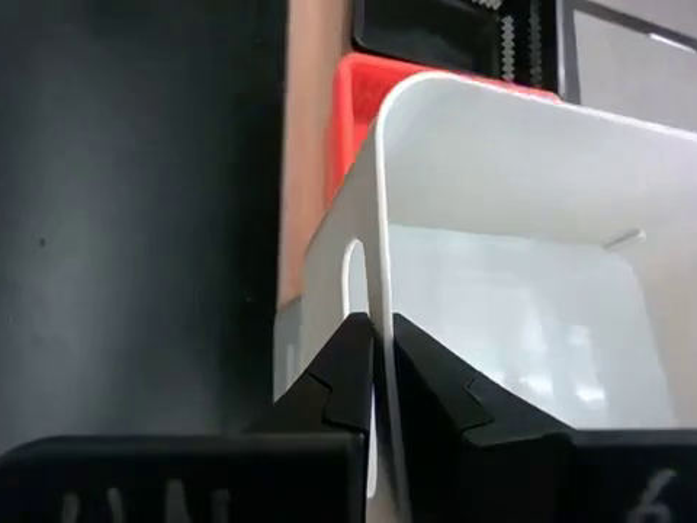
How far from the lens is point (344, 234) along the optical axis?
0.134 metres

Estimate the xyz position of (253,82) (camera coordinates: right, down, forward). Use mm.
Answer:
(-94, -177, 466)

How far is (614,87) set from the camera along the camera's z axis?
1772mm

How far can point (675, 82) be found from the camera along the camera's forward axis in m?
1.913

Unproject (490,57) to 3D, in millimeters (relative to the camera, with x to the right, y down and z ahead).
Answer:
(115, -165, 384)

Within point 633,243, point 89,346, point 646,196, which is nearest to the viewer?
point 646,196

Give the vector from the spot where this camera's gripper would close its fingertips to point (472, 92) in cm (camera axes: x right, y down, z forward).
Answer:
(2.7, -6.8, 2.8)

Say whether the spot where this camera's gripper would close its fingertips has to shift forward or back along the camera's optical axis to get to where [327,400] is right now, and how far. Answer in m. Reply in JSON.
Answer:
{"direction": "back", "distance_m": 0.042}

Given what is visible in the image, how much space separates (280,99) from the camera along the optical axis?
47.4 cm

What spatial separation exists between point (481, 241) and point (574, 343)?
0.063m

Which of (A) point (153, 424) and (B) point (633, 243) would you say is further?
(A) point (153, 424)

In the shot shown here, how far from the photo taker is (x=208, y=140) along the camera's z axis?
43.9cm

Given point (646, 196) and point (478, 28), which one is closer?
point (646, 196)

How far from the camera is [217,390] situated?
40.8cm

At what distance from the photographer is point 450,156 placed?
0.163 m

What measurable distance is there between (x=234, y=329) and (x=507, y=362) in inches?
10.96

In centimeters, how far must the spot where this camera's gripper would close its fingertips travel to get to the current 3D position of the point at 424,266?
9.4

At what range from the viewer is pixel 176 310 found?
1.330 ft

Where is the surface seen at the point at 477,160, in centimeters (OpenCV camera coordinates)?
(4.5, -3.5, 16.7)

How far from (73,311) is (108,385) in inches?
2.59

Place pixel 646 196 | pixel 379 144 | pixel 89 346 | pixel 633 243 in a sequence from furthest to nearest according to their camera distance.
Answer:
pixel 89 346, pixel 633 243, pixel 646 196, pixel 379 144

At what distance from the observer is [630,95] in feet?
5.902

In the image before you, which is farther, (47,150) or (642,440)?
(47,150)

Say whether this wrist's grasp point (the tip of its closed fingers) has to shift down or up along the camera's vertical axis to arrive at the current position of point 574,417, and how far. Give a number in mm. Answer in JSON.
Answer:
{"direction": "down", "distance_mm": 49}

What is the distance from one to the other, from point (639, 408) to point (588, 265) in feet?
0.230

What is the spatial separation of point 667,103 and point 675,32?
0.341m

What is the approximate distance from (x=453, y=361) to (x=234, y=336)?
365mm
